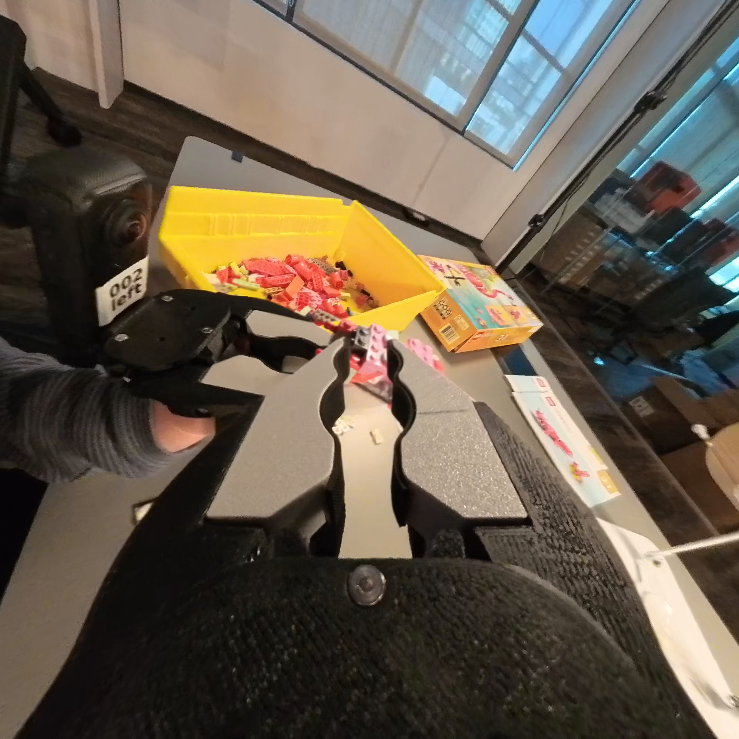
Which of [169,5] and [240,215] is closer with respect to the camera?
[240,215]

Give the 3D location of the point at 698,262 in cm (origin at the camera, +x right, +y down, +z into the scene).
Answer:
(397.3, -129.0, 374.6)

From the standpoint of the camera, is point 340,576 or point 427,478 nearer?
point 340,576

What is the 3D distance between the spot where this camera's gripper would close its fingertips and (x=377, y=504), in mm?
213

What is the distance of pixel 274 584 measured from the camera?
50mm

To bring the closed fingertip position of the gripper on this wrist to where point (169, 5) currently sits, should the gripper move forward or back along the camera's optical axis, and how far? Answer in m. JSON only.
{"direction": "forward", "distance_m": 1.700}

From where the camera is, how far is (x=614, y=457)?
2017mm

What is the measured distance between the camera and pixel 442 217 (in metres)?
3.280

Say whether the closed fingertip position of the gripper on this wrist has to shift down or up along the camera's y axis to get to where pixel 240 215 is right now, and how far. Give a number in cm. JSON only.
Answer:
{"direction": "up", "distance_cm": 17.1}

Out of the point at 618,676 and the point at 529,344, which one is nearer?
the point at 618,676

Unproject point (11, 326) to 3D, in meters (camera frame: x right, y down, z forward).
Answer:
(-1.054, -0.126, 0.914)

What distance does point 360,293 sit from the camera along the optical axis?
0.526 metres

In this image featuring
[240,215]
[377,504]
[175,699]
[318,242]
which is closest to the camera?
[175,699]

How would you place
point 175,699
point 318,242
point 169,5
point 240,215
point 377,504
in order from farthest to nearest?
1. point 169,5
2. point 318,242
3. point 240,215
4. point 377,504
5. point 175,699

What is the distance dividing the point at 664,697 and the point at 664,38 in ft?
13.067

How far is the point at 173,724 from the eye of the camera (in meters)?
0.038

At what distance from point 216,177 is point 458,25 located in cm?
288.0

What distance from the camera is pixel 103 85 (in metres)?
1.781

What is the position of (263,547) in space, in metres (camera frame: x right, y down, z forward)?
(-0.021, 0.035, 0.062)

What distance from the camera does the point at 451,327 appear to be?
52.4cm

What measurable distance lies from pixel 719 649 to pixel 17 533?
29.08 inches

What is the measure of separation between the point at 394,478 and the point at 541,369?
49.3cm

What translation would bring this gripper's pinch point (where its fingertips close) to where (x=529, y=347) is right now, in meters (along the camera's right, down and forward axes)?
(0.366, -0.036, 0.556)

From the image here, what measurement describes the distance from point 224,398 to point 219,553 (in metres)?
0.112

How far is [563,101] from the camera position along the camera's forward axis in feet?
8.889

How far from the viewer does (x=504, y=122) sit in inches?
109.39

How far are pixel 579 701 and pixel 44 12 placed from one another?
302.5 centimetres
